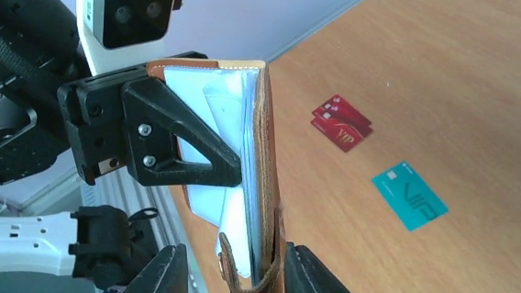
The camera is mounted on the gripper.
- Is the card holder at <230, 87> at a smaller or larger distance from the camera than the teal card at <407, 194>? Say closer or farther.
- closer
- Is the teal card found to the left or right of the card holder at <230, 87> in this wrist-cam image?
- right
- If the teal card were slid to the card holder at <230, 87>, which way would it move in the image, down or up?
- up
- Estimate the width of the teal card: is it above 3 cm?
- yes
